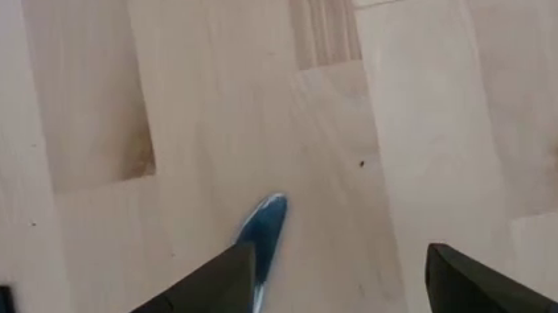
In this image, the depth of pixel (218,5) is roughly 18 centimeters.
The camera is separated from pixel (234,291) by 8 centimeters.
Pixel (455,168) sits 17 centimeters from the camera.
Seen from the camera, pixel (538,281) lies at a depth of 16 centimeters.
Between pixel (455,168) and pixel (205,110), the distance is 11 centimeters.
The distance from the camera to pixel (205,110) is 18 centimeters.
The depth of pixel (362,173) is 17 centimeters.
